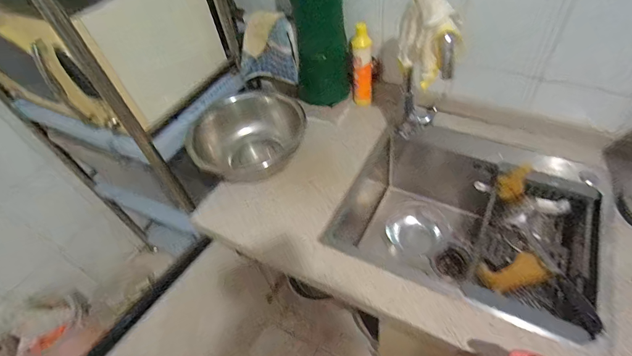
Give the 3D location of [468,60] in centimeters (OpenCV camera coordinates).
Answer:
(40.2, -31.0, 88.6)

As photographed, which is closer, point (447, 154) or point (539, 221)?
point (539, 221)

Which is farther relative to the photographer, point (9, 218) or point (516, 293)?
point (9, 218)

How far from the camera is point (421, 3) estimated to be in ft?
2.045

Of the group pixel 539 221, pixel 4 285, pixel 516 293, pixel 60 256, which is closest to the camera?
pixel 516 293

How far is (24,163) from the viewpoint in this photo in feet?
4.404

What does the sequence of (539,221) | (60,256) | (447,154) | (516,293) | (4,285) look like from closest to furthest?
(516,293) → (539,221) → (447,154) → (4,285) → (60,256)

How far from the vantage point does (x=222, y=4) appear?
3.048 feet

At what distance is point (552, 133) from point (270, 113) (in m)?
0.761

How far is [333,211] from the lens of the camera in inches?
31.72

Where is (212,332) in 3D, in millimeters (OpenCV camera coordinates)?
(-308, 464, 1068)

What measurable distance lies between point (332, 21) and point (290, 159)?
362 millimetres

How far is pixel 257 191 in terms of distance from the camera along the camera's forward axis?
86.9cm

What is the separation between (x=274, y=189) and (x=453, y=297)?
473 millimetres

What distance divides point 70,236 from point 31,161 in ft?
1.099

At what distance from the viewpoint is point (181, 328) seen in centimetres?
96.6

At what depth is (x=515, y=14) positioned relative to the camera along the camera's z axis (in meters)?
0.759

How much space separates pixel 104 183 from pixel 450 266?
1.320 metres

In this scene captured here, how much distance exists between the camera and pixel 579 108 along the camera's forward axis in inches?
32.40

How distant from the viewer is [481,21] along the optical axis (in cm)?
82.0

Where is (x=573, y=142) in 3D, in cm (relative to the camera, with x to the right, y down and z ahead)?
(69.2, -9.6, 88.7)

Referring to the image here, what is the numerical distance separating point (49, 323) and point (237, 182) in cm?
105.9

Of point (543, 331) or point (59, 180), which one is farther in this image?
point (59, 180)
